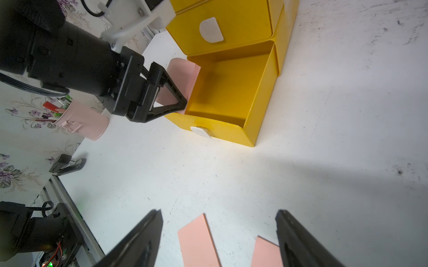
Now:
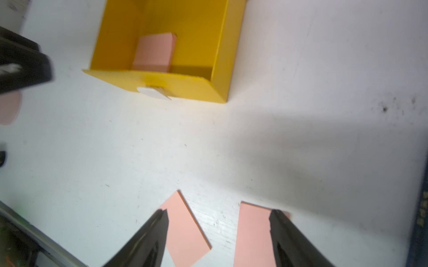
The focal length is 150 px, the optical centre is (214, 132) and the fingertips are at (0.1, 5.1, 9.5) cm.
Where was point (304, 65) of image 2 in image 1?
[322, 126]
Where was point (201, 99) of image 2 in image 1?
[234, 141]
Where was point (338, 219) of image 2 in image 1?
out of view
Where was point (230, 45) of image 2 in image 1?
[260, 105]
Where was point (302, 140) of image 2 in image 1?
[318, 188]
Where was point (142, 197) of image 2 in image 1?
[173, 214]
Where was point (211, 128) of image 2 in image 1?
[239, 165]
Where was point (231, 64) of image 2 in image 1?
[261, 119]
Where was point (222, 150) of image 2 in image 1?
[246, 185]
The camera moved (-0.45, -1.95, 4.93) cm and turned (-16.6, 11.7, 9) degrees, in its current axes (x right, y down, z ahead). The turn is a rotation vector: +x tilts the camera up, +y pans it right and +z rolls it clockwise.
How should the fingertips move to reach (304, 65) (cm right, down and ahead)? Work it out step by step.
Same point in image 1: (322, 126)
Lens distortion: small
Corrected for the turn = (322, 126) rotated by (16.6, -11.7, -9) degrees = (281, 70)
Disparity in x = 281 - 304 = -23 px
Pixels from centre = 281 - 214 = 67 px
Depth = (focal length · move right - pixels from centre · move ahead) / disparity = (150 · (-0.45) - 67 · 4.93) / (-23) = (-67.5 - 330.31) / (-23) = -397.81 / (-23) = 17.3 cm
Right of the camera ≈ 10.3 cm
Down from the camera ≈ -7.2 cm
From the fingertips = (right, down, depth) - fingertips = (10.3, -7.2, 17.3) - (0.1, 5.1, 9.5) = (10.2, -12.3, 7.8) cm
Between the fingers? no
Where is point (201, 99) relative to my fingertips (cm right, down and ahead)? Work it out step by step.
Same point in image 1: (234, 141)
Lens distortion: small
Corrected for the turn = (234, 141) rotated by (16.6, -11.7, -9) degrees = (201, 96)
Disparity in y = 96 - 99 = -3 px, too small to triangulate
Depth by eye ≈ 19.7 cm
Right of the camera ≈ -1.7 cm
Down from the camera ≈ -4.1 cm
From the fingertips = (right, down, depth) - fingertips = (-1.7, -4.1, 19.7) - (0.1, 5.1, 9.5) = (-1.8, -9.2, 10.2) cm
Between the fingers? no
